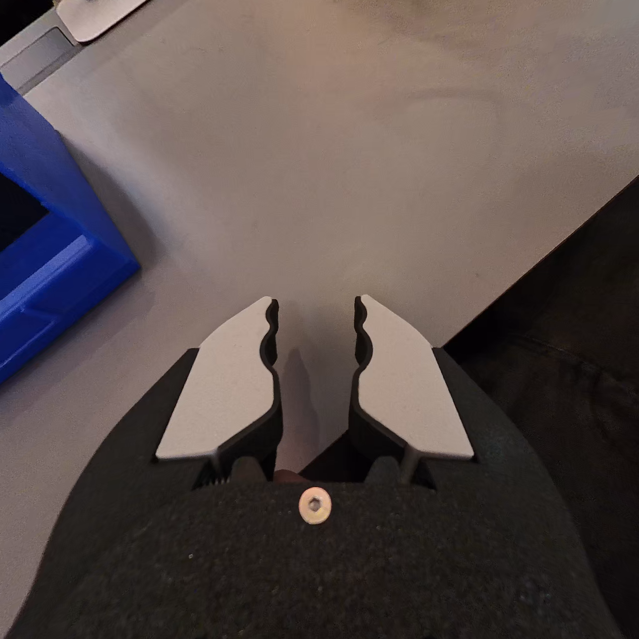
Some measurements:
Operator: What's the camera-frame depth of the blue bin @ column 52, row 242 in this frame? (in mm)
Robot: The blue bin @ column 52, row 242 sits about 250 mm away.
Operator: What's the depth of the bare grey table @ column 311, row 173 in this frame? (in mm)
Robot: The camera is 214 mm from the bare grey table @ column 311, row 173.
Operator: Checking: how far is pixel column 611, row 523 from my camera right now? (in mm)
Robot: Around 161 mm.
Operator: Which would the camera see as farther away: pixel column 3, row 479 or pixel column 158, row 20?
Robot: Probably pixel column 158, row 20.
